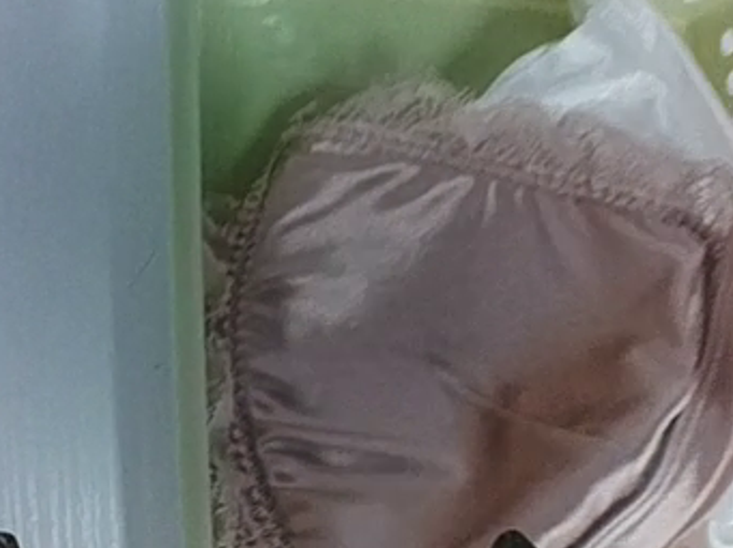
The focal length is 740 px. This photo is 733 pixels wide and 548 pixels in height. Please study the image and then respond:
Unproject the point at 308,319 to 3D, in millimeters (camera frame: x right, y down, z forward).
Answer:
(-14, 11, 180)

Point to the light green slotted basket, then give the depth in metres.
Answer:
[192, 125], 0.125 metres

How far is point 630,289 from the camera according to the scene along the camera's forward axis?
6.97 inches

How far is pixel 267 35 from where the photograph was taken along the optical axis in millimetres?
211

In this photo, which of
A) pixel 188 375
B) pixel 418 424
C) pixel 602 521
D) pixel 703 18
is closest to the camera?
pixel 188 375

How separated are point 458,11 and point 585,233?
91mm

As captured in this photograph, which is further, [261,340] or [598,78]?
[598,78]

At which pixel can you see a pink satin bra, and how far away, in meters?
(497,383), 0.176 meters

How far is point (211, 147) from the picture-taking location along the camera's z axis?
20.6 centimetres

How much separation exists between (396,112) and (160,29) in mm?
75

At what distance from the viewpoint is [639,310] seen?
17.4cm

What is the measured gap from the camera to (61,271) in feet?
0.639

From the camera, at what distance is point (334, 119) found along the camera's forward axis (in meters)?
0.194

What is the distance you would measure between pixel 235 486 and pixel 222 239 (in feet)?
0.206

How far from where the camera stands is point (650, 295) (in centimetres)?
17.4

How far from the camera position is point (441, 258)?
18.8 centimetres

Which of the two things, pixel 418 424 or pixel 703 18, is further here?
pixel 703 18

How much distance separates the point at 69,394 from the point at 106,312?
26 millimetres

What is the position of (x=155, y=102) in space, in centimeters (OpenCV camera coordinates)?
(-6.1, -5.0, 20.2)
